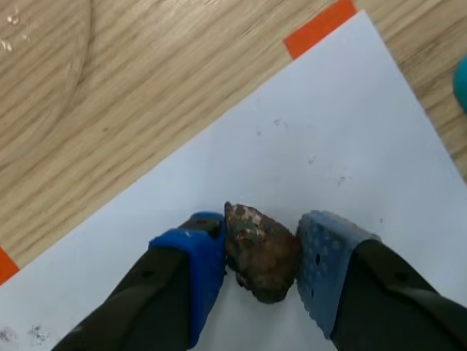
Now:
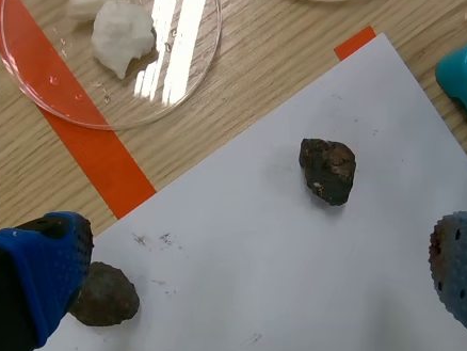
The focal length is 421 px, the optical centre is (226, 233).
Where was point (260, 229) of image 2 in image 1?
hidden
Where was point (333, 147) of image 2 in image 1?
[264, 234]
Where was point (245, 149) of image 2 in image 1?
[144, 208]
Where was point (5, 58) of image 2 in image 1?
out of view
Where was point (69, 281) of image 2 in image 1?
on the gripper
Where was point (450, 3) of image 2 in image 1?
out of view
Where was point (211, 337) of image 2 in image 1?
out of view
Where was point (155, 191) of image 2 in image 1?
[17, 268]
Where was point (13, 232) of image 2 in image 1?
on the gripper
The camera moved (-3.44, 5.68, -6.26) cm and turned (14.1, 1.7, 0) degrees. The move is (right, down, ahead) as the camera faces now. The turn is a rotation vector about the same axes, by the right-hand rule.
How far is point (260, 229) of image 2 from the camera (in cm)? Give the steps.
Same point in image 1: hidden, so can't triangulate
Depth ≈ 17.7 cm
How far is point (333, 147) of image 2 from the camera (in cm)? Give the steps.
Same point in image 1: (264, 234)
Lens distortion: small
Without the rotation = (264, 234) rotated by (-14.1, -1.7, 0) degrees = (252, 340)
Shift in y = 340 - 147 = 193 px
Pixels from centre = 340 - 233 = 107 px
Depth = (focal length * move down - pixels from centre * move ahead) / shift = (421 * 5.68 - 107 * (-6.26)) / 193 = (2391.28 - (-669.82)) / 193 = 3061.1 / 193 = 15.9 cm
